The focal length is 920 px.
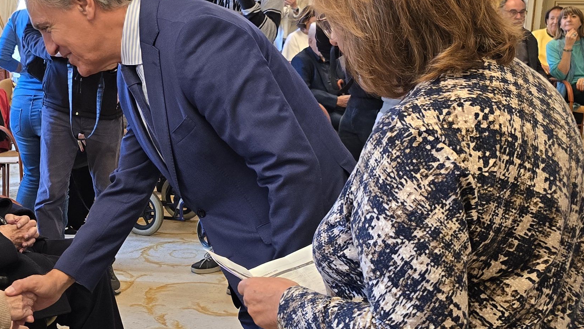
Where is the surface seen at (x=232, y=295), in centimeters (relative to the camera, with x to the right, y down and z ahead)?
(-13, 29, 201)

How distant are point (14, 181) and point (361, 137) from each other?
289 cm

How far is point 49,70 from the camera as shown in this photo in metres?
3.96

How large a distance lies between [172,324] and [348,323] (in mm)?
2831

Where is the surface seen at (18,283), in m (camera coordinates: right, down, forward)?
(-0.63, 0.28, 2.06)

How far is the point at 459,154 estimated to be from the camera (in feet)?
3.47

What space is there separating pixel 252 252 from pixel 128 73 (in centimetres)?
44

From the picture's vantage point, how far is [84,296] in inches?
108

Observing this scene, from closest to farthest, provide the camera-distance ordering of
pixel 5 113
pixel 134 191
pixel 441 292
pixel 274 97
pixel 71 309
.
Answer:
pixel 441 292 < pixel 274 97 < pixel 134 191 < pixel 71 309 < pixel 5 113

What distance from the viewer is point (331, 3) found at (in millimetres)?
1189

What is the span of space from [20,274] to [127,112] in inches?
37.8

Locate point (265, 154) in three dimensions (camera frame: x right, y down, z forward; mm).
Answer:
(-51, -19, 1719)

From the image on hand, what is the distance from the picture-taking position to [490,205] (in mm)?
1070

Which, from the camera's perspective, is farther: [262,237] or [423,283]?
[262,237]

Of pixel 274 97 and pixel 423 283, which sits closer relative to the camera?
pixel 423 283

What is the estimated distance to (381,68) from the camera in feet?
3.89

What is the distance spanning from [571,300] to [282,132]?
0.68 metres

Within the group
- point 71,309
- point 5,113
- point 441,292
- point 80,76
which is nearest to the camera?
point 441,292

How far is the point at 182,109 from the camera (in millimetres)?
1781

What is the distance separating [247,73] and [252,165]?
171 millimetres

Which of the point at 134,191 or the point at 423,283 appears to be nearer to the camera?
the point at 423,283

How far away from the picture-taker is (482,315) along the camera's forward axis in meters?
1.11

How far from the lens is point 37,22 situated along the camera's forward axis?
1.89 metres
